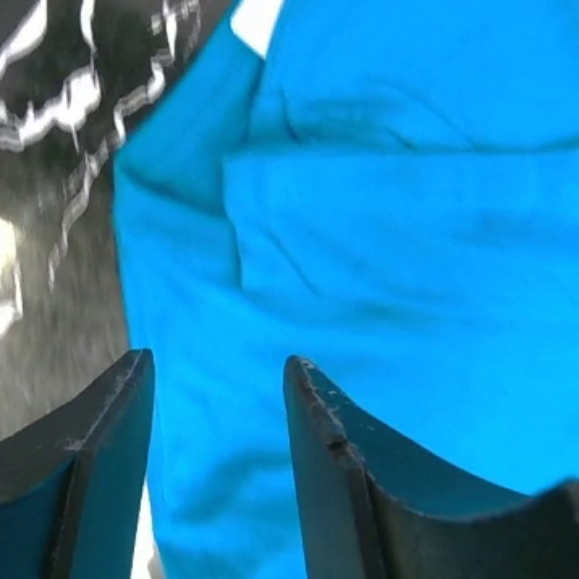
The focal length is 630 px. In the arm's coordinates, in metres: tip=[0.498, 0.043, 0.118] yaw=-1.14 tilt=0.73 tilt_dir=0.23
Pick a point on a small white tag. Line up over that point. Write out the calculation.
Small white tag: at (254, 15)
Spot straight below the gripper: (175, 296)
Error right in the picture ≈ 0.029 m
Error up in the picture ≈ 0.106 m
Picture right, in the arm's axes = (cos(yaw), sin(yaw)) = (cos(-1.14), sin(-1.14)) = (0.418, -0.909)
Picture up, in the arm's axes = (-sin(yaw), cos(yaw)) = (0.909, 0.418)
Move = error right × picture right + error up × picture up = 0.029 × (0.418, -0.909) + 0.106 × (0.909, 0.418) = (0.108, 0.018) m
New position = tip + move = (0.498, 0.043) + (0.108, 0.018) = (0.606, 0.061) m
Length of the move = √(0.108² + 0.018²) = 0.109 m
Lined up before the move (within 0.02 m)? 0.109 ≥ 0.02, so no
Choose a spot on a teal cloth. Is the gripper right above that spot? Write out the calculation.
Teal cloth: at (463, 196)
Spot straight below the gripper: (175, 296)
Error right in the picture ≈ 0.119 m
Error up in the picture ≈ 0.041 m
Picture right, in the arm's axes = (cos(yaw), sin(yaw)) = (cos(-1.14), sin(-1.14)) = (0.418, -0.909)
Picture up, in the arm's axes = (-sin(yaw), cos(yaw)) = (0.909, 0.418)
Move = error right × picture right + error up × picture up = 0.119 × (0.418, -0.909) + 0.041 × (0.909, 0.418) = (0.087, -0.091) m
New position = tip + move = (0.498, 0.043) + (0.087, -0.091) = (0.585, -0.048) m
Length of the move = √(0.087² + (-0.091)²) = 0.126 m
Lined up (within 0.02 m)? 0.126 ≥ 0.02, so no
